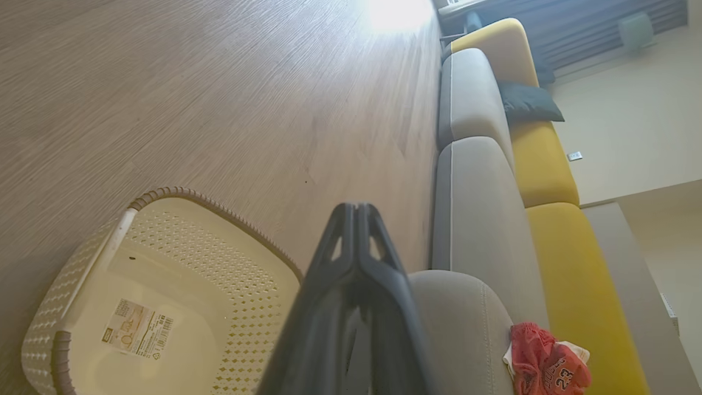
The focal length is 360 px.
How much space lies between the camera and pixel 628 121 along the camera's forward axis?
2.625 m

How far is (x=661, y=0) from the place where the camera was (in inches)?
116.58

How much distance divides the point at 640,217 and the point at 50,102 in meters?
2.988

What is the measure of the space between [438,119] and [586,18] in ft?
7.597

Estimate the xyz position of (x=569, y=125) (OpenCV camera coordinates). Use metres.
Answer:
(1.815, -0.595, 2.867)

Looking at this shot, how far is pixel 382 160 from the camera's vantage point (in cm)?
131.0

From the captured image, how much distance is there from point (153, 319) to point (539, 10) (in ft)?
12.885

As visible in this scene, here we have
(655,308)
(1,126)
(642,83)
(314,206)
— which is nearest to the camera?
(1,126)

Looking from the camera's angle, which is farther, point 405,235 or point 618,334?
point 618,334

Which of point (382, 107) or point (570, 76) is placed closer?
point (382, 107)

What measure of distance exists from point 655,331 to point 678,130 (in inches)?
59.62

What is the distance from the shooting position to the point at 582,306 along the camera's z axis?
1.600 metres

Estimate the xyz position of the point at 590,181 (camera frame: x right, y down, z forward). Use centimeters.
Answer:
(164.1, -10.5, 238.8)

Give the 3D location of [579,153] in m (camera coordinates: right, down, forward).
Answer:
(1.721, -0.334, 2.616)

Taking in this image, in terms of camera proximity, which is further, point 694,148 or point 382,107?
point 694,148

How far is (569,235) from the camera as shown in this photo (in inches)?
73.03

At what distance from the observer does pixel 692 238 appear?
2.227m

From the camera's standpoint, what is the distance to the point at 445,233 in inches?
58.27

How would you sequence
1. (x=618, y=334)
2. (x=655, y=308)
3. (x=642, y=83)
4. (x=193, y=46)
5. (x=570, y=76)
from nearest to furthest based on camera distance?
(x=193, y=46) → (x=618, y=334) → (x=655, y=308) → (x=642, y=83) → (x=570, y=76)

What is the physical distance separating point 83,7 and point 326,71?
682 millimetres

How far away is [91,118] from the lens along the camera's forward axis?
19.27 inches

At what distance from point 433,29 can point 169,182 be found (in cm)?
290.5

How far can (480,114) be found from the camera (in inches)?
77.50
